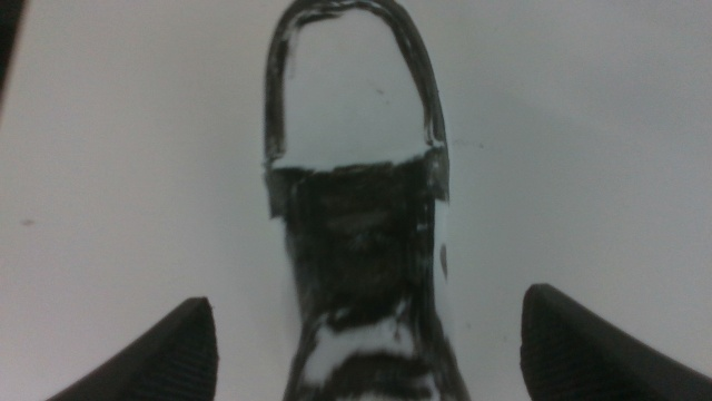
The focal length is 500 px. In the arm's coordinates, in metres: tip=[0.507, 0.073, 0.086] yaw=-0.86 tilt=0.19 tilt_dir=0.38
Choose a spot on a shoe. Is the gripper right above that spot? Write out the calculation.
Shoe: pixel (356, 212)
Spot straight below the gripper: (369, 317)
Gap right in the picture ~ -0.003 m
Gap up in the picture ~ 0.026 m
Picture right, in the arm's axes = (cos(yaw), sin(yaw)) = (cos(-0.86), sin(-0.86)) = (0.652, -0.758)
Picture up, in the arm's axes = (-sin(yaw), cos(yaw)) = (0.758, 0.652)
Move = gap right * picture right + gap up * picture up = -0.003 * (0.652, -0.758) + 0.026 * (0.758, 0.652) = (0.018, 0.019) m
Goal = tip + move = (0.507, 0.073) + (0.018, 0.019) = (0.525, 0.092) m
Length of the move = sqrt(0.018**2 + 0.019**2) = 0.026 m
Lined up (within 0.02 m)? 0.026 >= 0.02, so no
